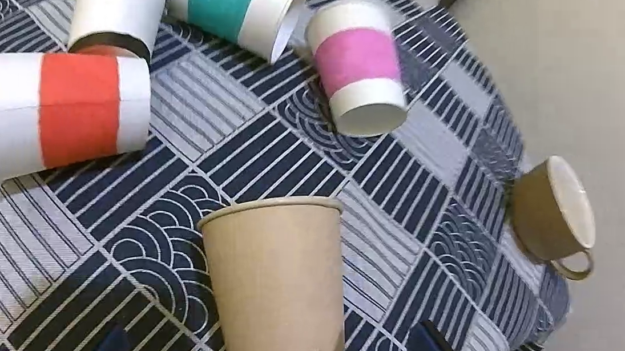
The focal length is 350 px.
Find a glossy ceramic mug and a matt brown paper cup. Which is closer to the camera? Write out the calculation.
Glossy ceramic mug: pixel (553, 220), depth: about 24.4 cm
Matt brown paper cup: pixel (274, 254), depth: about 13.8 cm
Depths: 13.8 < 24.4
Closer: matt brown paper cup
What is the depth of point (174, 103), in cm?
22.0
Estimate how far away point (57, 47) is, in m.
0.205
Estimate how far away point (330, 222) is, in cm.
14.9
